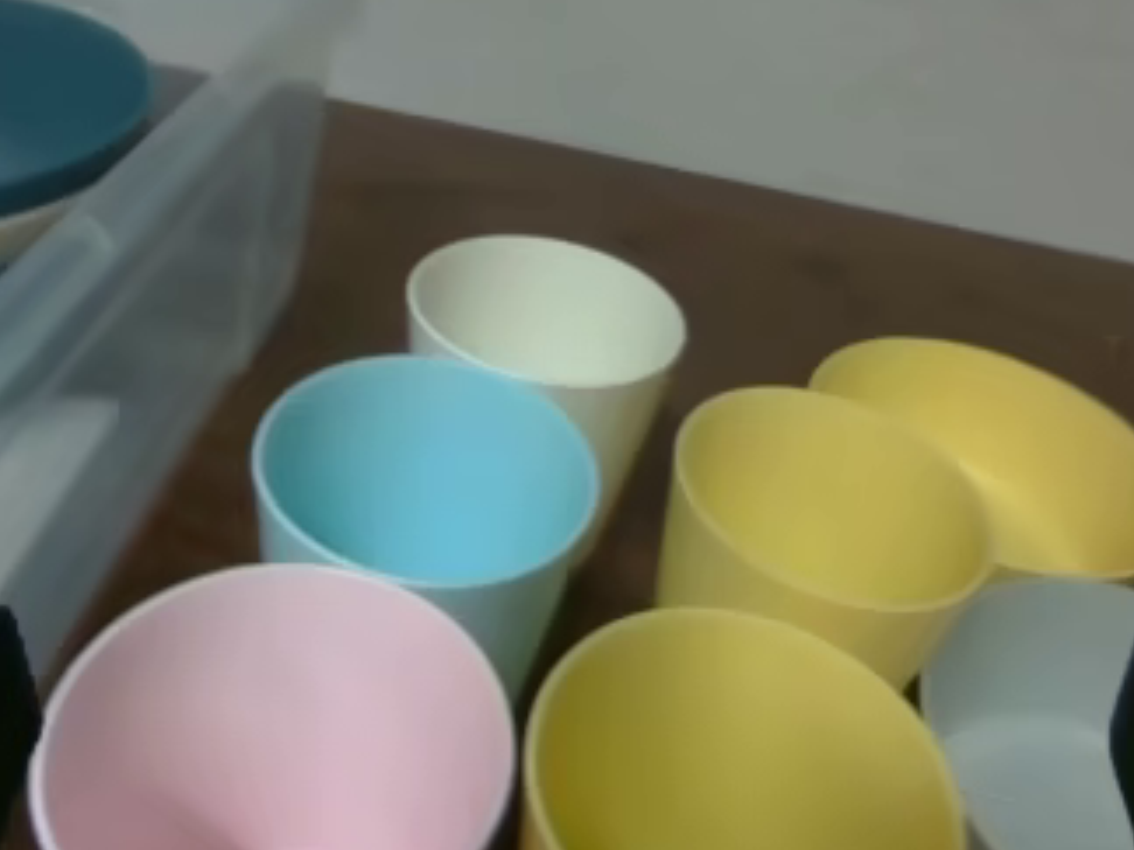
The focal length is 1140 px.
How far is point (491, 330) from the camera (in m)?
0.348
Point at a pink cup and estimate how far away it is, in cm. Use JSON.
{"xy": [274, 746], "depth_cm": 23.4}
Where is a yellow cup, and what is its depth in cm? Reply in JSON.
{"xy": [827, 519], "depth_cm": 31.0}
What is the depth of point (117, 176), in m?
0.232
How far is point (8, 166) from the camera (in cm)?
40.9
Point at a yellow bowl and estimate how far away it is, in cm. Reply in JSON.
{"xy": [1076, 484], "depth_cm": 39.1}
